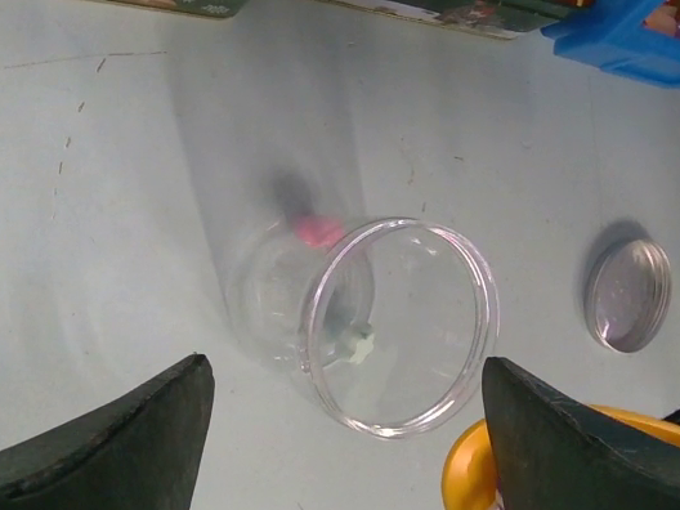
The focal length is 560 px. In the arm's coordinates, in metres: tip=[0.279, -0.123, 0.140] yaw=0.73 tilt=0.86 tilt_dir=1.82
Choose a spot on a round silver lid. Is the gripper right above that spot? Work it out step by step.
Round silver lid: at (629, 291)
Spot straight below the gripper: (212, 303)
Error right in the picture ≈ 0.315 m
Error up in the picture ≈ -0.015 m (measured in the arm's xy plane; from this camera angle, the point appears above the landing spot)
Picture right, in the arm's axes = (cos(yaw), sin(yaw)) = (cos(0.73), sin(0.73)) = (0.745, 0.667)
Picture up, in the arm's axes = (-sin(yaw), cos(yaw)) = (-0.667, 0.745)
Move = error right × picture right + error up × picture up = 0.315 × (0.745, 0.667) + (-0.015) × (-0.667, 0.745) = (0.245, 0.199) m
Goal = tip + move = (0.279, -0.123) + (0.245, 0.199) = (0.524, 0.076) m
Distance to move = √(0.245² + 0.199²) = 0.316 m
Lined up (within 0.02 m)? 0.316 ≥ 0.02, so no
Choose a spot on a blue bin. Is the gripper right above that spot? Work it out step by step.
Blue bin: at (602, 37)
Spot straight below the gripper: (212, 303)
Error right in the picture ≈ 0.200 m
Error up in the picture ≈ 0.135 m
Picture right, in the arm's axes = (cos(yaw), sin(yaw)) = (cos(0.73), sin(0.73)) = (0.745, 0.667)
Picture up, in the arm's axes = (-sin(yaw), cos(yaw)) = (-0.667, 0.745)
Move = error right × picture right + error up × picture up = 0.200 × (0.745, 0.667) + 0.135 × (-0.667, 0.745) = (0.059, 0.234) m
Goal = tip + move = (0.279, -0.123) + (0.059, 0.234) = (0.338, 0.111) m
Distance to move = √(0.059² + 0.234²) = 0.241 m
Lined up (within 0.02 m)? 0.241 ≥ 0.02, so no
